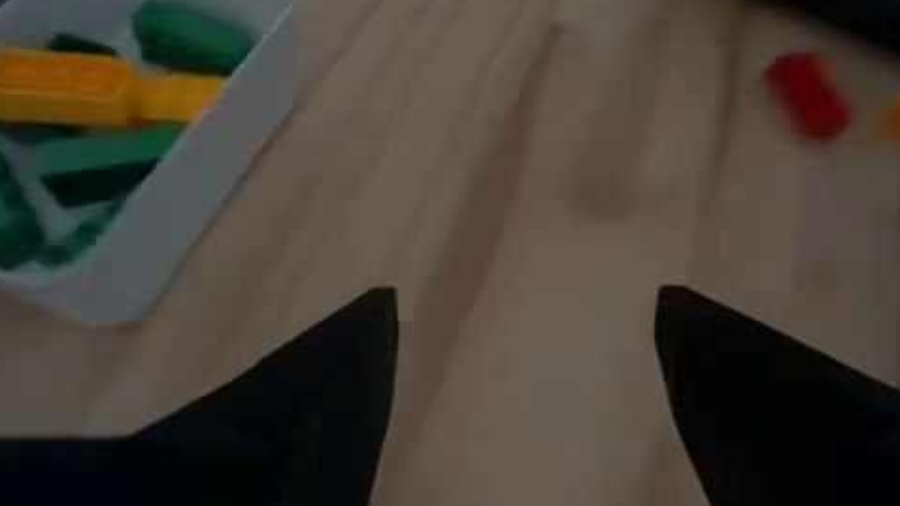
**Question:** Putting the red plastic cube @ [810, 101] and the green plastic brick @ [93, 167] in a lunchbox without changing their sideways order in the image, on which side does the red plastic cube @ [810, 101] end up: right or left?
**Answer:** Right

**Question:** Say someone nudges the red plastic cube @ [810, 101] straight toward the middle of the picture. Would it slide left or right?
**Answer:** Left

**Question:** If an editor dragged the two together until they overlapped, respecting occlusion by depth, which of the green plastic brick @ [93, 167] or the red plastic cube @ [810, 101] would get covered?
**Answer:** The red plastic cube

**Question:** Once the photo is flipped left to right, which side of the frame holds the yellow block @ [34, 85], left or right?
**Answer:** Right

